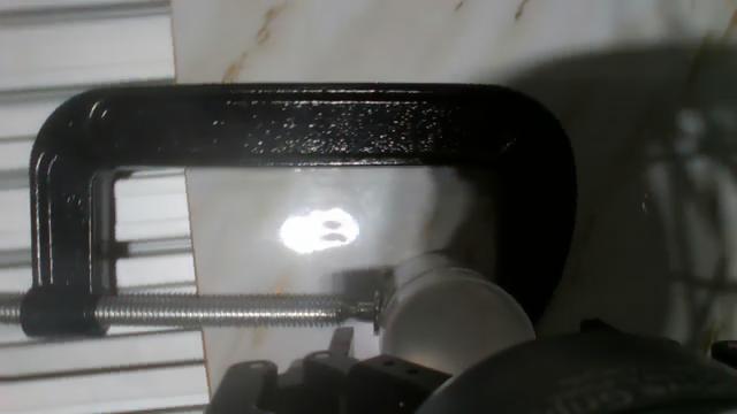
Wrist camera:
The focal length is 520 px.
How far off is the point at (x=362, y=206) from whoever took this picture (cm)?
The camera is 29.9 cm from the point at (x=362, y=206).
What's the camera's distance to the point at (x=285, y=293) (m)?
Estimated at 0.299 m.
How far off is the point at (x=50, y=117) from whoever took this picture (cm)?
Roughly 28.5 cm from the viewpoint.
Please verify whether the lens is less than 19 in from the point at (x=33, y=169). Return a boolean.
true
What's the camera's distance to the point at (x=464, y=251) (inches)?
The point at (x=464, y=251) sits about 11.8 in away.
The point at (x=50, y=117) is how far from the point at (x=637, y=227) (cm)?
They're about 33.3 cm apart.
